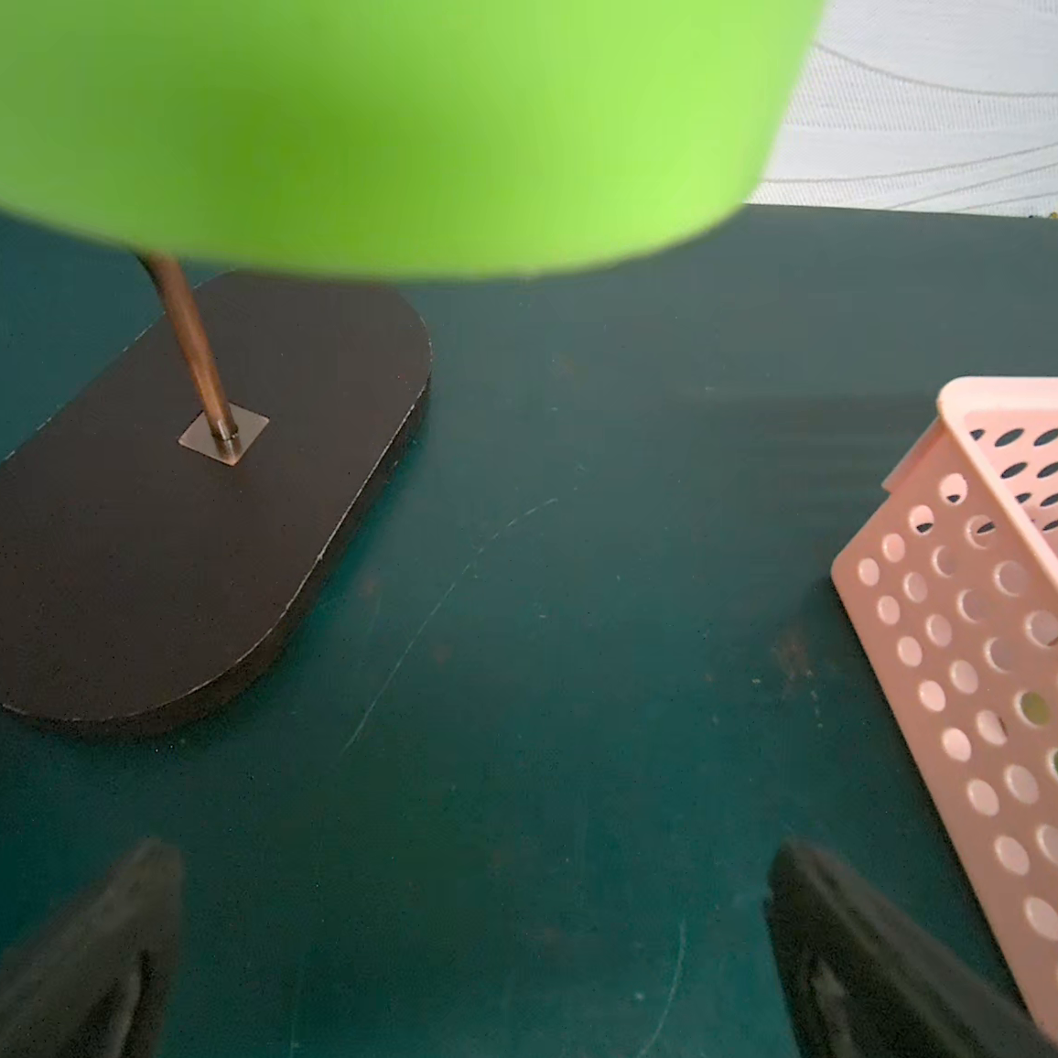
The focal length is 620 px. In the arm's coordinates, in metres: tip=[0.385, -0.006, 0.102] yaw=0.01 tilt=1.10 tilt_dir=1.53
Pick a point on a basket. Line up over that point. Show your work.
Basket: pixel (1014, 608)
Where the gripper would land: (445, 940)
Error right in the image ≈ 0.146 m
Error up in the image ≈ 0.066 m
Image right, in the arm's axes = (cos(yaw), sin(yaw)) = (cos(0.01), sin(0.01)) = (1.000, 0.010)
Image up, in the arm's axes = (-sin(yaw), cos(yaw)) = (-0.010, 1.000)
Move = error right × image right + error up × image up = 0.146 × (1.000, 0.010) + 0.066 × (-0.010, 1.000) = (0.145, 0.067) m
Target = tip + move = (0.385, -0.006) + (0.145, 0.067) = (0.530, 0.061) m
Length of the move = √(0.145² + 0.067²) = 0.160 m
Lined up before moving (within 0.02 m)? 0.160 ≥ 0.02, so no
